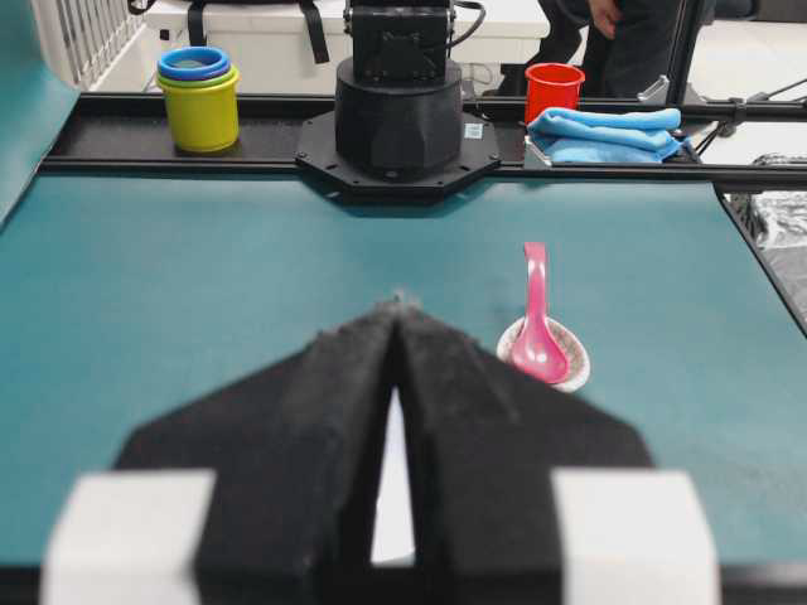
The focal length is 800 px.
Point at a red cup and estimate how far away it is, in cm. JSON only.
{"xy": [554, 88], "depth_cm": 84.6}
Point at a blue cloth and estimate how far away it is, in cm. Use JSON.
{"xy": [605, 132], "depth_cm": 81.4}
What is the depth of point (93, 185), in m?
0.744
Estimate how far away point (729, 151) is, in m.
0.979
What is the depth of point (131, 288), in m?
0.614
